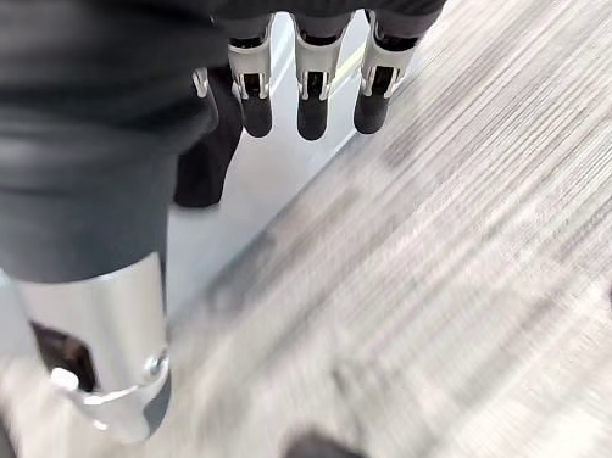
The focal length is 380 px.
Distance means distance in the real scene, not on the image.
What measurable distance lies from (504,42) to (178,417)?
2.084ft

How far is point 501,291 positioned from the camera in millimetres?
434

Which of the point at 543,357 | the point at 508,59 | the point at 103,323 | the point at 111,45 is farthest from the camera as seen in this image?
the point at 508,59

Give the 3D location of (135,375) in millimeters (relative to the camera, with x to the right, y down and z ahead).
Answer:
(-35, 30, 77)

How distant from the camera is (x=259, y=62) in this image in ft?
0.481

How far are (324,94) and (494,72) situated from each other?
435 mm

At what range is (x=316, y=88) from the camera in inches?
6.63

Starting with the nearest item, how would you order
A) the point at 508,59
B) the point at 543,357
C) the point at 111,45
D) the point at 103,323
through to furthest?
the point at 111,45 → the point at 103,323 → the point at 543,357 → the point at 508,59

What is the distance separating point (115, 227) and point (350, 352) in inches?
16.47

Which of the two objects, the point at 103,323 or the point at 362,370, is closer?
the point at 103,323

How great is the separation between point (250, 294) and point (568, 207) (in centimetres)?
38.2

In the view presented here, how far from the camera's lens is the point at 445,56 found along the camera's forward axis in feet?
1.763

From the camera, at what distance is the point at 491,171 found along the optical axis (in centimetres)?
47.4

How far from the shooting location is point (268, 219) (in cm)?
50.8

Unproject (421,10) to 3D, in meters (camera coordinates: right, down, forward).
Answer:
(0.027, -0.052, 0.093)

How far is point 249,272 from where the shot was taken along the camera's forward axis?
19.84 inches

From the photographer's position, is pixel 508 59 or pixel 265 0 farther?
pixel 508 59

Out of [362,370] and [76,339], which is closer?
[76,339]

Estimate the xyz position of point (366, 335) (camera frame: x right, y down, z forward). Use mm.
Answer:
(69, 123, 447)

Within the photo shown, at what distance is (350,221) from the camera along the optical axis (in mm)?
494

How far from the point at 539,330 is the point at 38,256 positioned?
1.533 feet

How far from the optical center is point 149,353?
0.077 metres

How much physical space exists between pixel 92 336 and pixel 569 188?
0.512 meters
